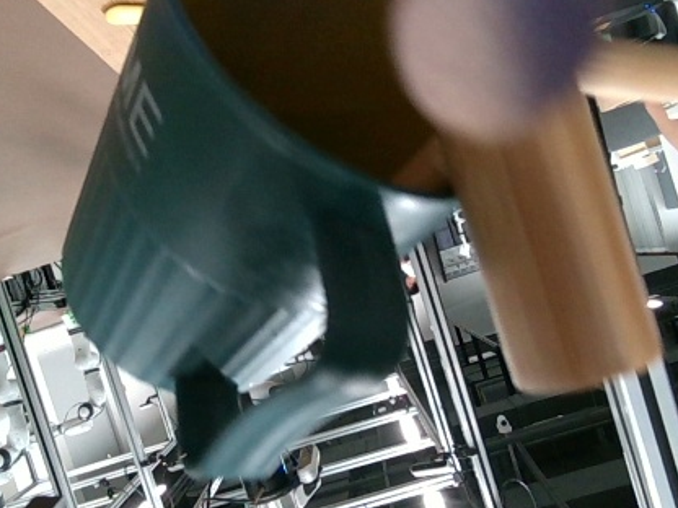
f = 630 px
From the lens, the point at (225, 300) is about 140 millimeters away.
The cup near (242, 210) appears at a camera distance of 126 millimeters.
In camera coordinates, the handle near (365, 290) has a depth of 117 millimeters.
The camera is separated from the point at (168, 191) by 129 millimeters.
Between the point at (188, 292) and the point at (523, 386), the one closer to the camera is the point at (523, 386).
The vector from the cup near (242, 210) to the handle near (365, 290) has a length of 30 millimeters.
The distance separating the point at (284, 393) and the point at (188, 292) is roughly 33 millimeters.
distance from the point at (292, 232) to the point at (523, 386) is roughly 53 millimeters
